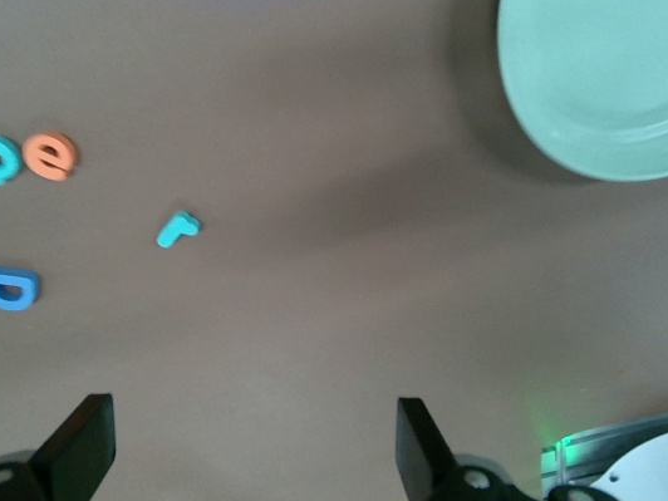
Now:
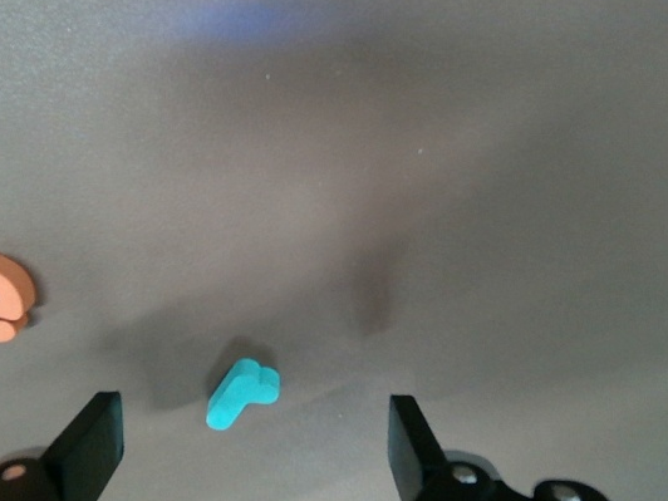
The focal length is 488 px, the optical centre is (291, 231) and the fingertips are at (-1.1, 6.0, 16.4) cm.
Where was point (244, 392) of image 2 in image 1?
[179, 227]
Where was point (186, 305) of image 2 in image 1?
[154, 176]
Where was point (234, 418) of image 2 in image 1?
[172, 241]
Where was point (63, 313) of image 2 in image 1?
[90, 170]
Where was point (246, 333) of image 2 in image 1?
[184, 196]
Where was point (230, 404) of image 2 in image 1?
[170, 233]
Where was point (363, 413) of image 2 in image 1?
[251, 253]
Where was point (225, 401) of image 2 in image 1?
[168, 230]
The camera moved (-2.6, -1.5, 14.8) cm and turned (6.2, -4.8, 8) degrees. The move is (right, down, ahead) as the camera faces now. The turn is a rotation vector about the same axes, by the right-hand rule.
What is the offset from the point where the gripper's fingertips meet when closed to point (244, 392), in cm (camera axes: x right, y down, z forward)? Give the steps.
In image 1: (179, 227)
Lens distortion: small
Corrected for the turn = (179, 227) rotated by (-6.2, 4.8, -8) degrees = (225, 292)
Parallax in y = 292 − 392 = -100 px
Pixels from centre = 292 − 231 = 61 px
Depth = (focal length × move down − pixels from centre × move ahead) ÷ parallax = (488 × (-1.5) − 61 × 14.8) ÷ (-100) = (-732 − 902.8) ÷ (-100) = -1634.8 ÷ (-100) = 16.3 cm
Right of the camera = (x − centre x) × depth ÷ focal length = (244 − 291) × 16.3 ÷ 488 = -1.6 cm
Down from the camera = (y − centre y) × depth ÷ focal length = (392 − 231) × 16.3 ÷ 488 = 5.4 cm
From the fingertips = (right, down, depth) − fingertips = (-1.6, 5.4, 16.3) − (-1.1, 6.0, 16.4) = (-0.5, -0.6, -0.1) cm
Between the fingers? yes
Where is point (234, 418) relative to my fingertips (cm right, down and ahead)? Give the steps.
In image 1: (172, 241)
Lens distortion: small
Corrected for the turn = (172, 241) rotated by (-6.2, 4.8, -8) degrees = (220, 307)
Parallax in y = 307 − 418 = -111 px
Pixels from centre = 307 − 231 = 76 px
Depth = (focal length × move down − pixels from centre × move ahead) ÷ parallax = (488 × (-1.5) − 76 × 14.8) ÷ (-111) = (-732 − 1124.8) ÷ (-111) = -1856.8 ÷ (-111) = 16.7 cm
Right of the camera = (x − centre x) × depth ÷ focal length = (234 − 291) × 16.7 ÷ 488 = -2.0 cm
Down from the camera = (y − centre y) × depth ÷ focal length = (418 − 231) × 16.7 ÷ 488 = 6.4 cm
From the fingertips = (right, down, depth) − fingertips = (-2.0, 6.4, 16.7) − (-1.1, 6.0, 16.4) = (-0.9, 0.4, 0.3) cm
Between the fingers? yes
